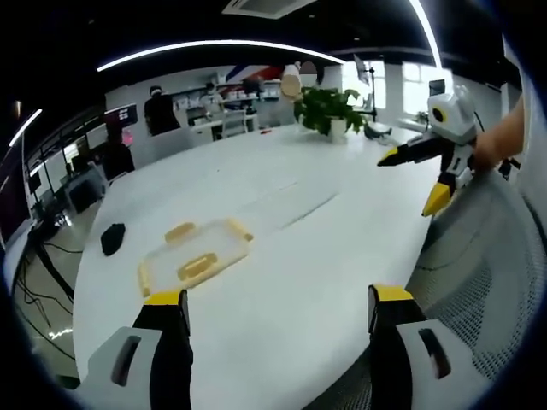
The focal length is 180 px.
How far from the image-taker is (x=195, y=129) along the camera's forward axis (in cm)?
260.1

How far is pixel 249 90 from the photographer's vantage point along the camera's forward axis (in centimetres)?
423.7

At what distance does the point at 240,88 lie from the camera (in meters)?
4.099

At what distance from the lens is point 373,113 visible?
186.9 centimetres

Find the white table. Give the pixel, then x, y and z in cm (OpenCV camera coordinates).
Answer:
[282,248], at (0.7, 6.5, 26.9)

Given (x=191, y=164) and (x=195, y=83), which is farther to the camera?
(x=195, y=83)

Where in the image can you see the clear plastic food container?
(195, 256)

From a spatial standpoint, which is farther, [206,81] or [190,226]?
[206,81]

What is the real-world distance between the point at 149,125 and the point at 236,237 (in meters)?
2.485

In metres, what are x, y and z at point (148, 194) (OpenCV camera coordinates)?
(-0.425, -0.036, 0.485)

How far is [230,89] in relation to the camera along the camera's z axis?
403.7 cm

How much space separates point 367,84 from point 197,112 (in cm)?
399.4

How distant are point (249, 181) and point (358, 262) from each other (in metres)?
0.349

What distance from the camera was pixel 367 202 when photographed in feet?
1.167

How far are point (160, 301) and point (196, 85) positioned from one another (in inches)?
204.22

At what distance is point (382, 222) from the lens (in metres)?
0.295

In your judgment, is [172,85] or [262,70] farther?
[262,70]

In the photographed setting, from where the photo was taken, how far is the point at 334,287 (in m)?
0.202

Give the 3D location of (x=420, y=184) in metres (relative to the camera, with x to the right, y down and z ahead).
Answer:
(0.418, -0.060, 0.407)
